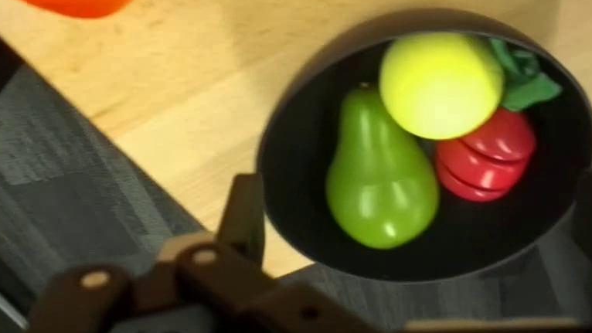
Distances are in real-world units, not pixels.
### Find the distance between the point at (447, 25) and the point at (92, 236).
Around 163.7 cm.

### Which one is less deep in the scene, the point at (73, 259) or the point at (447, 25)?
The point at (447, 25).

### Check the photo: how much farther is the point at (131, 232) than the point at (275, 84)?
Around 136.6 cm.

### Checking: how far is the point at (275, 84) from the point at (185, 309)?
Around 23.0 cm.

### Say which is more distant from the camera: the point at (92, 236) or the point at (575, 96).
The point at (92, 236).

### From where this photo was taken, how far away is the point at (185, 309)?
Around 11.3 cm.

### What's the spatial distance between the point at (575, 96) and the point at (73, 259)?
Around 176.2 cm.

